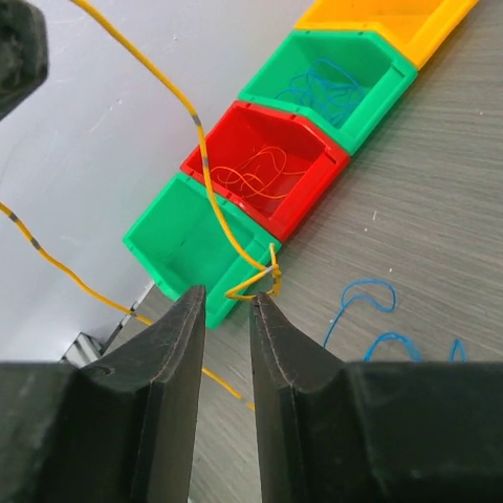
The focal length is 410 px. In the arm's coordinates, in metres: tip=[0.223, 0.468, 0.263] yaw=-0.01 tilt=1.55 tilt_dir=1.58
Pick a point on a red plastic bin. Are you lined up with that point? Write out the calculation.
Red plastic bin: at (286, 159)
Going straight down, the gripper lands at: (419, 440)
Offset right in the image ≈ -0.070 m
Offset up in the image ≈ 0.349 m
Image right, in the arm's axes = (cos(yaw), sin(yaw)) = (cos(-0.01), sin(-0.01)) = (1.000, -0.010)
Image up, in the arm's axes = (-sin(yaw), cos(yaw)) = (0.010, 1.000)
Move = offset right × image right + offset up × image up = -0.070 × (1.000, -0.010) + 0.349 × (0.010, 1.000) = (-0.067, 0.350) m
New position = tip + move = (0.223, 0.468) + (-0.067, 0.350) = (0.156, 0.818) m
Distance to move = √((-0.067)² + 0.350²) = 0.356 m
Lined up (within 0.02 m)? 0.356 ≥ 0.02, so no
